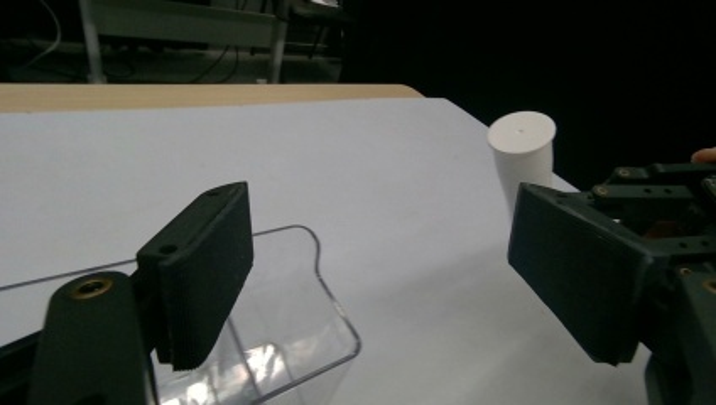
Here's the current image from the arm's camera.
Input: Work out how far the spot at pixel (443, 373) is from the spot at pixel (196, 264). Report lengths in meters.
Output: Roughly 0.224 m.
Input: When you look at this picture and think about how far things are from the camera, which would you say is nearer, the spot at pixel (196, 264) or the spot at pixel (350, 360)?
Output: The spot at pixel (196, 264).
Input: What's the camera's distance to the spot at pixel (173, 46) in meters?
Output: Roughly 1.807 m.
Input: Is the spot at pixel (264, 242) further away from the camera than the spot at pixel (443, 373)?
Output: No.
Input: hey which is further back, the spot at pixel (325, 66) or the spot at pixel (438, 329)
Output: The spot at pixel (325, 66).
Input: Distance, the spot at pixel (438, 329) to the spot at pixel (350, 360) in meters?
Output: Roughly 0.147 m.
